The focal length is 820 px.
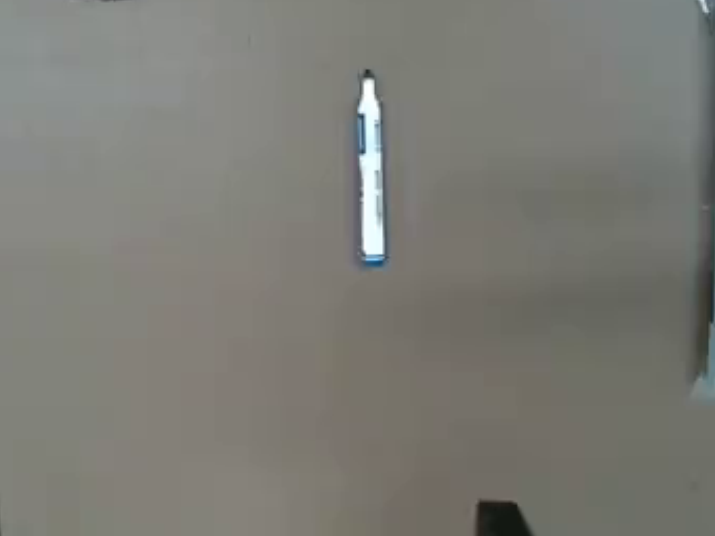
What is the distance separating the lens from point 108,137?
0.568 meters

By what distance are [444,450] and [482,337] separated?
9.1 cm

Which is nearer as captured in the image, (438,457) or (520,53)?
(520,53)

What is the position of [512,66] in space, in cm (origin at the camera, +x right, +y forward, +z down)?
(10.5, 57.0, -14.0)

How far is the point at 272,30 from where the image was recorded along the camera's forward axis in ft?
1.837

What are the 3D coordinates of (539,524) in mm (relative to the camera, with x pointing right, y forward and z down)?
(135, 631, 193)

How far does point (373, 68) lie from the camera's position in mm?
567

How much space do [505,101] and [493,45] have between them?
1.57 inches

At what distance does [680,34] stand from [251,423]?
0.408 meters

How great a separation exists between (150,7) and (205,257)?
18.0cm

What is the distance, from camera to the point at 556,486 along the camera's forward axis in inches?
24.64

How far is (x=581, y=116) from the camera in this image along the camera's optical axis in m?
0.578

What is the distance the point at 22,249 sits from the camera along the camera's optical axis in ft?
1.902

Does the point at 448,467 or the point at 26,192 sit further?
the point at 448,467

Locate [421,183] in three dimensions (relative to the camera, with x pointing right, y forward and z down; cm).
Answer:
(4.4, 58.2, -6.0)

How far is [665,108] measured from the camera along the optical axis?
57.8cm

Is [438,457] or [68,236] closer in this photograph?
[68,236]

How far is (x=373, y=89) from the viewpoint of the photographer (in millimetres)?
569

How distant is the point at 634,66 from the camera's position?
0.573 meters

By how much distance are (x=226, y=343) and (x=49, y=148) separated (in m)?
0.191

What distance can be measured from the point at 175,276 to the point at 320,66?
183 millimetres
